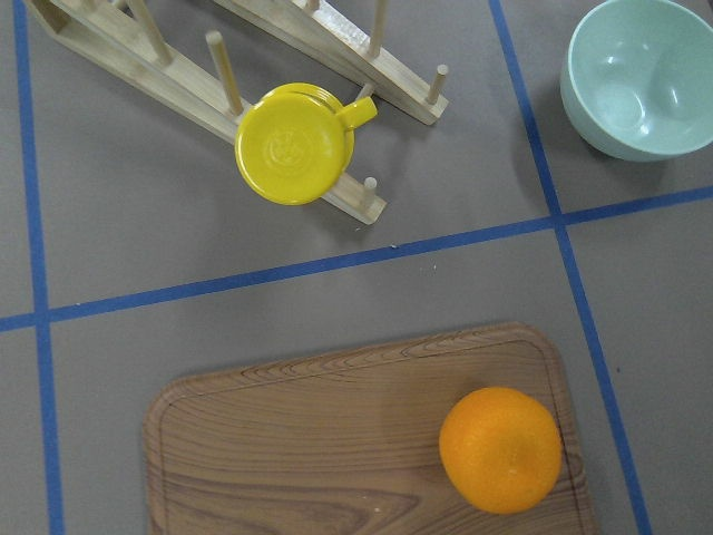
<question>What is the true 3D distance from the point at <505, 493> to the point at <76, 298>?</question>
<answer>324 millimeters</answer>
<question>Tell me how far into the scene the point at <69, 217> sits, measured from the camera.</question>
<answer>393 millimeters</answer>
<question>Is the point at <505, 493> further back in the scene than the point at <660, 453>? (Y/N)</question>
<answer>N</answer>
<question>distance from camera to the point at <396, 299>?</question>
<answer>396 millimeters</answer>
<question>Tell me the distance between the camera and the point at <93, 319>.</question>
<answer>379 millimeters</answer>
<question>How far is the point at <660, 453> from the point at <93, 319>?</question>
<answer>432 millimeters</answer>
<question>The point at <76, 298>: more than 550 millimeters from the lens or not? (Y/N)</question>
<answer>N</answer>
